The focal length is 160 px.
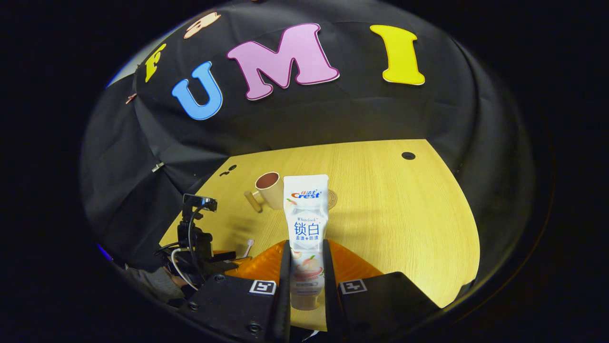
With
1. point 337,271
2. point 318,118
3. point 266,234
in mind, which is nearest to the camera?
point 337,271

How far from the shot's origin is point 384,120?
519 millimetres

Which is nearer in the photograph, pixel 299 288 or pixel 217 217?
pixel 299 288

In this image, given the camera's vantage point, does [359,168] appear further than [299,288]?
Yes

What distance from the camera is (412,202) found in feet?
1.061

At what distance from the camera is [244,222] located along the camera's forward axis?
44.1 cm

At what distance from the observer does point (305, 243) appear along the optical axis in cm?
12.0

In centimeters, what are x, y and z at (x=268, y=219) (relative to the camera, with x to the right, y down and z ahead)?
(-10.8, 14.8, 42.7)

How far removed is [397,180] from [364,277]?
0.416 meters

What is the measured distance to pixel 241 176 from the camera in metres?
0.681

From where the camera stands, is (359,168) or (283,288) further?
(359,168)

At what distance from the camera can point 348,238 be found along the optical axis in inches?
12.25

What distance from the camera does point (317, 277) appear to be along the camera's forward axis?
106 mm

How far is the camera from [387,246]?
0.261m

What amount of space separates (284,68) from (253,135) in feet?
1.309

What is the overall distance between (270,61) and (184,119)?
1.976 ft

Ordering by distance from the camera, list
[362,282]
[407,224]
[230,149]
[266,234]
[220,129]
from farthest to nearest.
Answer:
1. [230,149]
2. [220,129]
3. [266,234]
4. [407,224]
5. [362,282]

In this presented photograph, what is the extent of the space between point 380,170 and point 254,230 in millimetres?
450

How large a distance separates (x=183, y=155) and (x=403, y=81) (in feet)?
4.189

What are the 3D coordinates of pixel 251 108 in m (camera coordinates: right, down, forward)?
(-0.227, -0.324, 0.563)

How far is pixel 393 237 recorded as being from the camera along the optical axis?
0.895 ft

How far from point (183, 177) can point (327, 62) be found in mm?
1190

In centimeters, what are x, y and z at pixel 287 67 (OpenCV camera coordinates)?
(-6.0, -42.5, 40.1)
